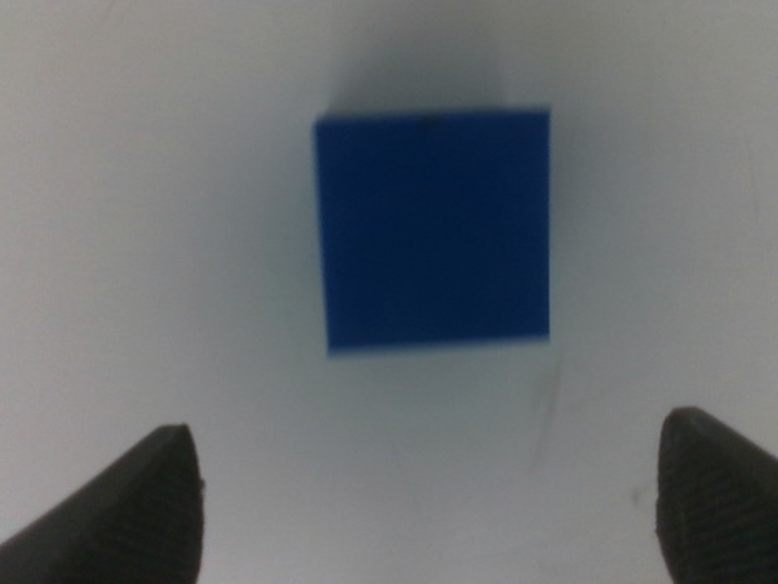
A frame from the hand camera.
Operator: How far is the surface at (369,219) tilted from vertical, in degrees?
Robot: 88 deg
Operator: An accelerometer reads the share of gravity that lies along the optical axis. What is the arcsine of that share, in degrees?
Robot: 77 deg
